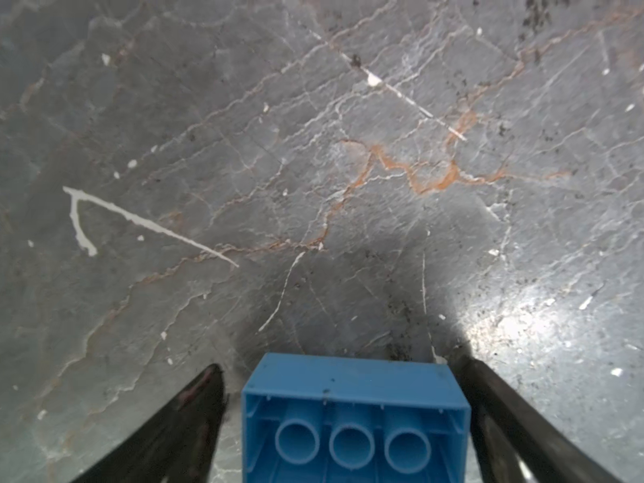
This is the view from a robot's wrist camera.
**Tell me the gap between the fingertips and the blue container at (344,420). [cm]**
1.6

